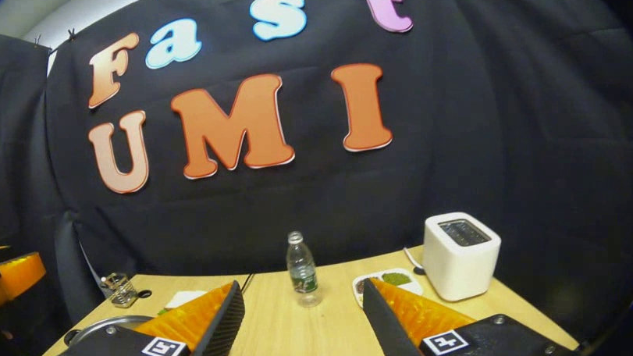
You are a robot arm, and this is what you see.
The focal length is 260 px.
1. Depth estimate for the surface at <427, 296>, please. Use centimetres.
It's 47.3 centimetres away.
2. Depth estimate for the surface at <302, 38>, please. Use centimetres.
It's 67.2 centimetres away.
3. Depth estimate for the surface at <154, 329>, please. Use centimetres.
It's 7.4 centimetres away.
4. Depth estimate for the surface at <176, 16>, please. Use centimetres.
It's 60.8 centimetres away.
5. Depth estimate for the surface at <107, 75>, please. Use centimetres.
It's 58.9 centimetres away.
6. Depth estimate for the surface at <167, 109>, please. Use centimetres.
It's 66.2 centimetres away.
